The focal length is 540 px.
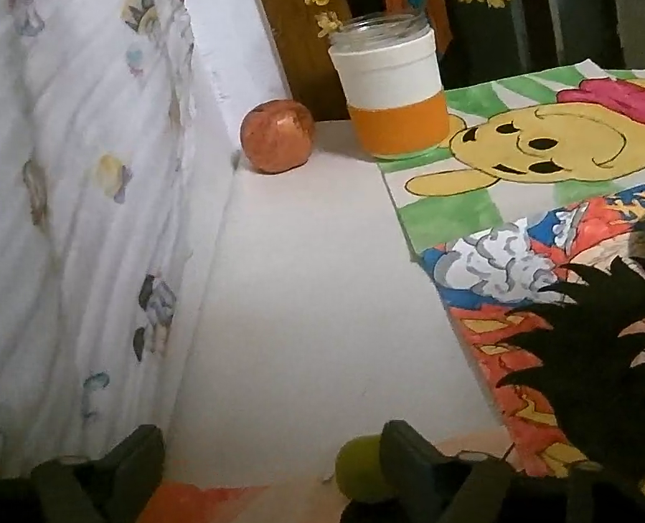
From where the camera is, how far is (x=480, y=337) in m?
0.226

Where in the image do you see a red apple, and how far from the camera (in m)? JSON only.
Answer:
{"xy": [276, 137], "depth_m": 0.427}

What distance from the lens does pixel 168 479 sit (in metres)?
0.195

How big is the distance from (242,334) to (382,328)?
73mm

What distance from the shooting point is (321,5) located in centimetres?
37.9

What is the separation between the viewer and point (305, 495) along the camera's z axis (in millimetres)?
178

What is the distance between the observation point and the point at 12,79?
0.378 ft

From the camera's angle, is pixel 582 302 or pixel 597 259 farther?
pixel 597 259

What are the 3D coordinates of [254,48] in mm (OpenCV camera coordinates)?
(-60, -202, 471)

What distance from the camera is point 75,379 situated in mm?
125

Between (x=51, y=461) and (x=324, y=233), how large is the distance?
26.1cm

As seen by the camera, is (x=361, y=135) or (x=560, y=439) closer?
(x=560, y=439)

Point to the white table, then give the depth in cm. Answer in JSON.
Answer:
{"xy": [323, 312], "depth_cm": 27.2}

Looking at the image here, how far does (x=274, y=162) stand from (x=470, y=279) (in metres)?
0.228

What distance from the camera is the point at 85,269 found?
6.06 inches

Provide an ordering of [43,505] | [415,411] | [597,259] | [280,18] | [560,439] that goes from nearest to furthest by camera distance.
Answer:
[43,505]
[560,439]
[415,411]
[597,259]
[280,18]

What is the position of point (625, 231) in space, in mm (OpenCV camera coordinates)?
(168, -20, 259)

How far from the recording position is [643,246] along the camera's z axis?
0.248 m

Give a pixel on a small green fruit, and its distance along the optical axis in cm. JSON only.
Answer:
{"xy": [362, 468], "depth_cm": 16.1}

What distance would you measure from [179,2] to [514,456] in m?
0.305
